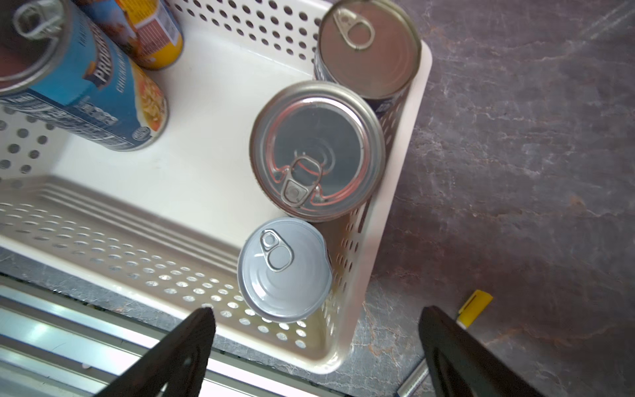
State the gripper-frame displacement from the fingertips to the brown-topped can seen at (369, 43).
3.7 cm right; 10.6 cm up; 12.1 cm forward.
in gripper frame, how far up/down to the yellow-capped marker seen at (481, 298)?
10.8 cm down.
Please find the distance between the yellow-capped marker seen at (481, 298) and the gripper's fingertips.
About 23.0 cm.
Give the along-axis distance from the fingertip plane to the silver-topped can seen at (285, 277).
About 6.7 cm.
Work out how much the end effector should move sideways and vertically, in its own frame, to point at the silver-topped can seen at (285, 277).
2.3 cm left; 4.5 cm down.
